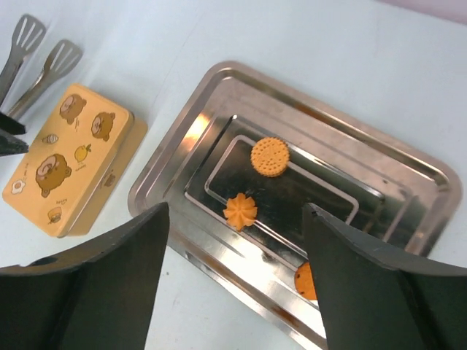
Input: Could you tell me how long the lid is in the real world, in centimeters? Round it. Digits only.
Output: 19
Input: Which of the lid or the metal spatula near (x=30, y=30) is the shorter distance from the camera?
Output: lid
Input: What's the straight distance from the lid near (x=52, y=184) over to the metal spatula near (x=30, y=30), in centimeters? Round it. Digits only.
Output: 31
